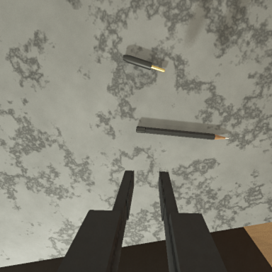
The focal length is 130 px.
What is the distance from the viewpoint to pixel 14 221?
279 mm

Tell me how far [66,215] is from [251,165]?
0.35 metres

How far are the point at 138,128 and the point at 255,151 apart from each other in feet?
0.61

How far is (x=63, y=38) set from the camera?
16.5 cm

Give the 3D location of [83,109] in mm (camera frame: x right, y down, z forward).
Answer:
(-72, -39, 190)

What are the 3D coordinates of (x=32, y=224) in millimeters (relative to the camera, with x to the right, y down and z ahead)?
(-204, 176, 277)

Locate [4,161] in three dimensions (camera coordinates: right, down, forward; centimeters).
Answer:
(-21.6, 4.1, 23.4)

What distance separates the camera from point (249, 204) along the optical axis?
210 millimetres

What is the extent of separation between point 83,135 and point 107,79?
3.60 inches

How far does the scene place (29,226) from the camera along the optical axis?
28.0 cm

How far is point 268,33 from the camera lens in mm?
134

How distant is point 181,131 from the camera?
176 mm

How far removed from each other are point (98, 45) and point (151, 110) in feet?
0.34

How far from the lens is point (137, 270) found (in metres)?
0.46

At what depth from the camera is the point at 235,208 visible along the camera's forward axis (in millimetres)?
215

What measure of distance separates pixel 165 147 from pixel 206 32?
0.509 feet

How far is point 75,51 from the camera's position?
168 millimetres

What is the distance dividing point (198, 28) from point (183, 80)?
0.06 metres
